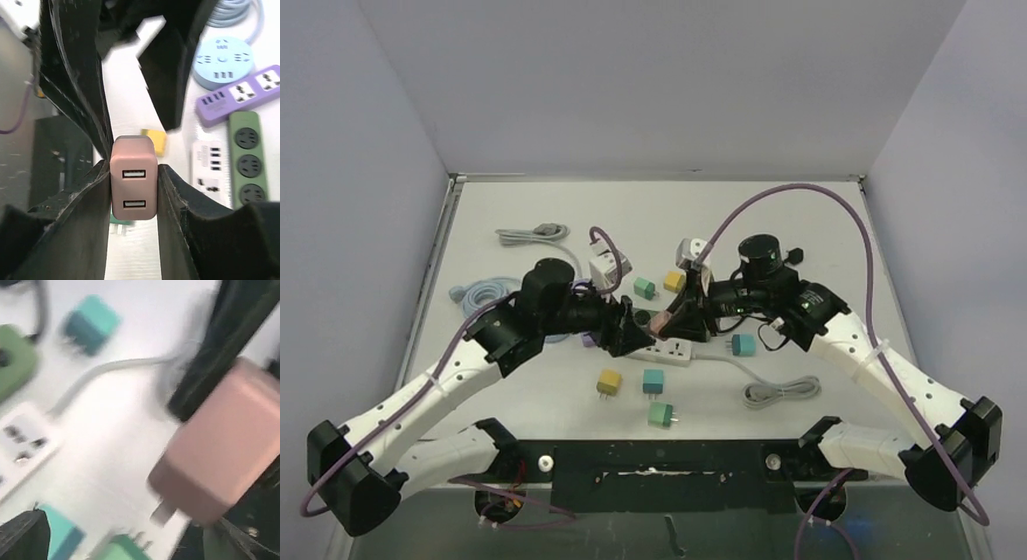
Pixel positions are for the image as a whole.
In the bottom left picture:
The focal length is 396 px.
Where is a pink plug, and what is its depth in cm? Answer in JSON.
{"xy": [228, 441], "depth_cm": 11.4}
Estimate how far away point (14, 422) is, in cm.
32.4
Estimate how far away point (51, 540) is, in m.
0.322
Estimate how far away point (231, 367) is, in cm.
11.8
